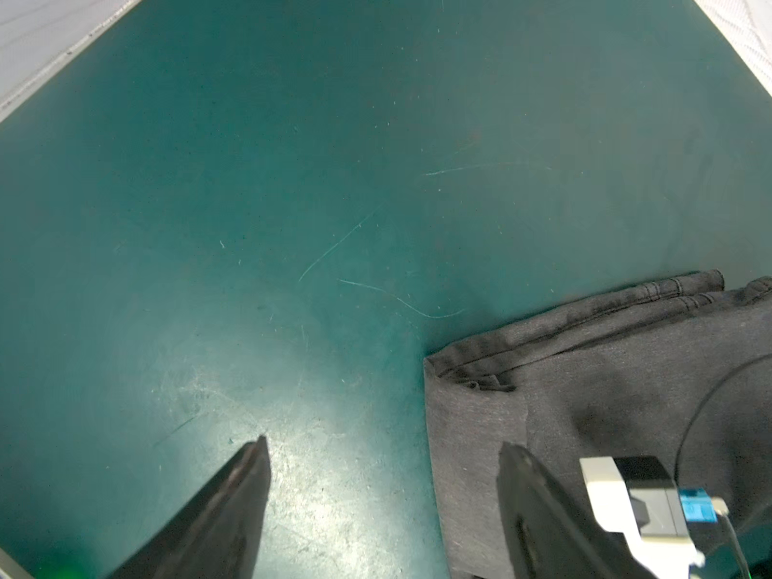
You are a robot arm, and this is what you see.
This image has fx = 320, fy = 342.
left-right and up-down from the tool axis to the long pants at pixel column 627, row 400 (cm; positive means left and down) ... -21.1, 12.6
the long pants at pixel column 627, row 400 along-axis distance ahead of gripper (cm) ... 14.8
